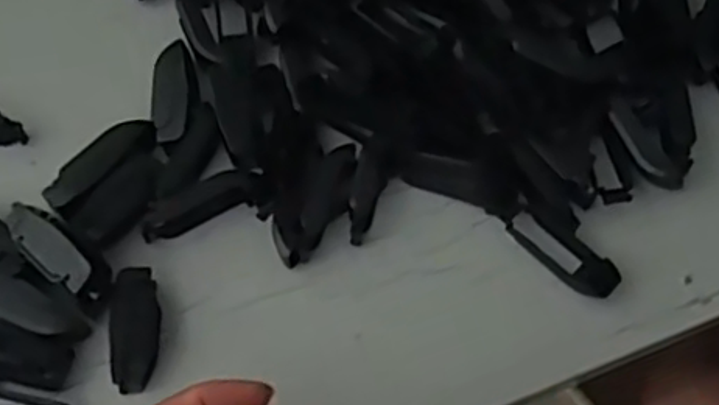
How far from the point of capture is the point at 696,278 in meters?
0.38

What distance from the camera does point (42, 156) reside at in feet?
1.32

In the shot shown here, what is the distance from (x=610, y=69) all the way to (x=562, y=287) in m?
0.11

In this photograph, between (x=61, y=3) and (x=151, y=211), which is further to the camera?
(x=61, y=3)

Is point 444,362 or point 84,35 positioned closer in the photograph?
point 444,362

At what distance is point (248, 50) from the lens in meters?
0.42

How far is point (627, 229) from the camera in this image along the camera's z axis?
1.254 ft

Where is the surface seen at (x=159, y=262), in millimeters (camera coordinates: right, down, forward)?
(-85, 26, 379)

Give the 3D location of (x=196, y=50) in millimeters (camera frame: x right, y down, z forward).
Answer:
(-77, -72, 421)

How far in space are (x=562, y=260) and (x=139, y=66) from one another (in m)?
0.21

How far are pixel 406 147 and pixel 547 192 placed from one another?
0.210ft

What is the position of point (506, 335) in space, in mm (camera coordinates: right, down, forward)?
(61, 55, 370)

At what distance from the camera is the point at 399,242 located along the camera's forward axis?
38.5cm

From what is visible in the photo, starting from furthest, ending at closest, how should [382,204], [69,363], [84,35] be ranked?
[84,35]
[382,204]
[69,363]

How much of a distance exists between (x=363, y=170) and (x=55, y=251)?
13.1 centimetres

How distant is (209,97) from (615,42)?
18.4 cm

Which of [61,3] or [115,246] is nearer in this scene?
[115,246]

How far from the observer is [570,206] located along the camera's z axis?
38.1 cm

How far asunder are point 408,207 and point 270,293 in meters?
0.07

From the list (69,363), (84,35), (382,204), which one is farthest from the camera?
(84,35)

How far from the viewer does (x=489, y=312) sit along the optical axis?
14.71 inches

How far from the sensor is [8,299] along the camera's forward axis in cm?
35.8

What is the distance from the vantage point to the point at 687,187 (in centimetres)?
39.6
